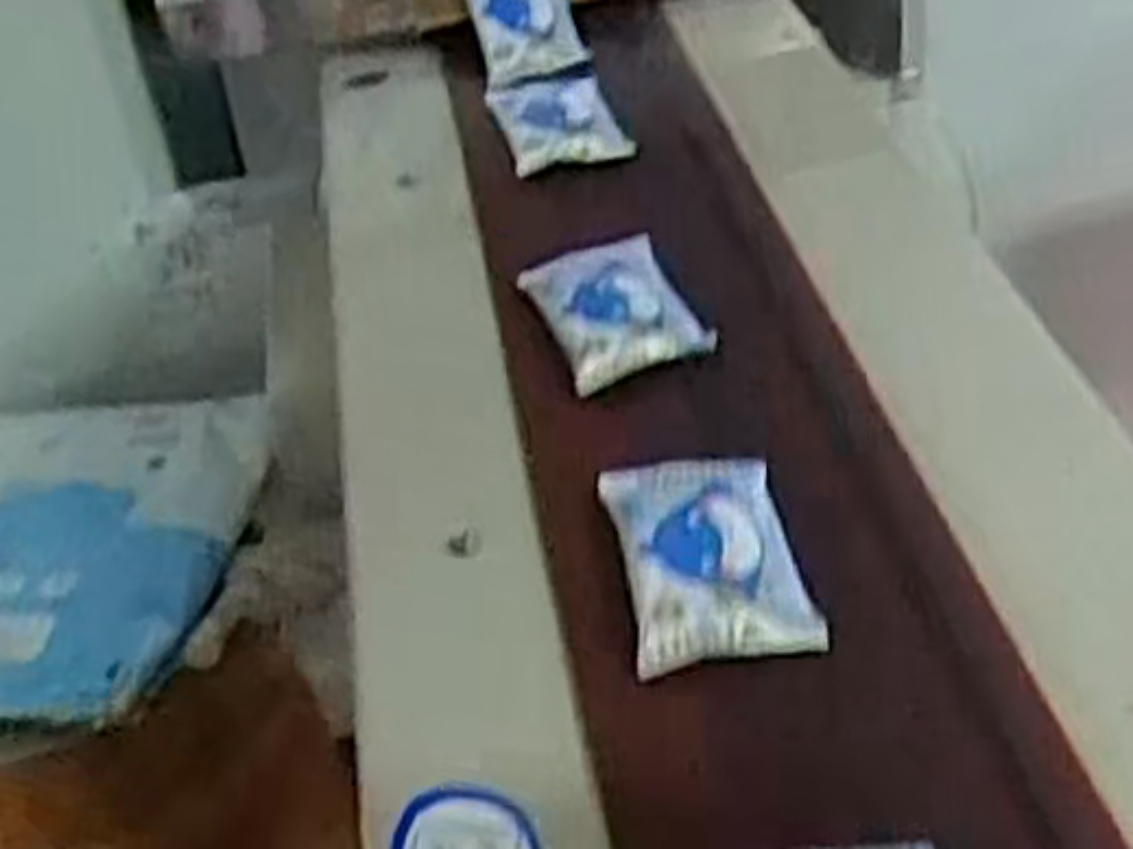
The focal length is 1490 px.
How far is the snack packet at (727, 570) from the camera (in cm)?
73.6
